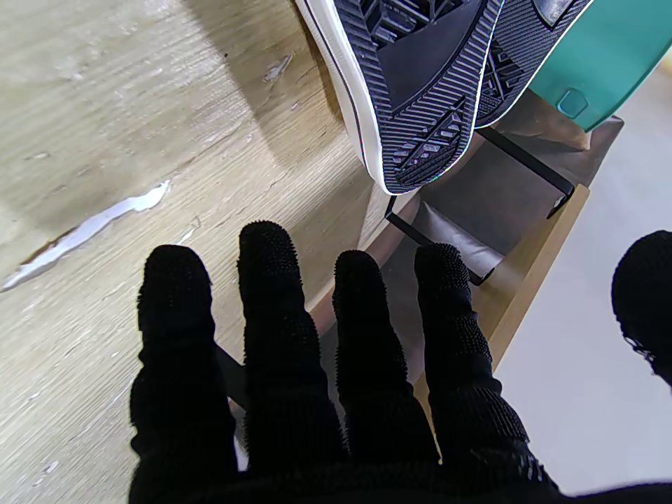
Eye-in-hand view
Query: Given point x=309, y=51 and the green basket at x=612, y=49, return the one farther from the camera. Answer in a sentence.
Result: From the camera's viewpoint, the farther of point x=309, y=51 and the green basket at x=612, y=49 is the green basket at x=612, y=49.
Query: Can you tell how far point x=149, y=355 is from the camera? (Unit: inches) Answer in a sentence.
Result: The z-distance from the camera to point x=149, y=355 is 4.0 in.
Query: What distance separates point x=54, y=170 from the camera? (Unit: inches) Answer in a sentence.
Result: Measured from the camera, point x=54, y=170 is 4.4 in away.
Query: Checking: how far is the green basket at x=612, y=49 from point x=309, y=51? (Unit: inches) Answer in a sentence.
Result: A string stretched from the green basket at x=612, y=49 to point x=309, y=51 would measure 13.6 in.
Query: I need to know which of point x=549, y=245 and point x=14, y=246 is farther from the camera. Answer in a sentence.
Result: As for point x=549, y=245 and point x=14, y=246, the farther away is point x=549, y=245.
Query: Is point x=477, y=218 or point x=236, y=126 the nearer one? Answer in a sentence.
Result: Of the two, point x=477, y=218 and point x=236, y=126, the one nearest the camera is point x=236, y=126.
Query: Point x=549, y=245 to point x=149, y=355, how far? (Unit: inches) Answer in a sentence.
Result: The vector from point x=549, y=245 to point x=149, y=355 has a length of 10.9 in.
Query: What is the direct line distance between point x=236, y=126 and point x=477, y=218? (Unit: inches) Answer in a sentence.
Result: The segment joining point x=236, y=126 and point x=477, y=218 has a length of 19.6 in.
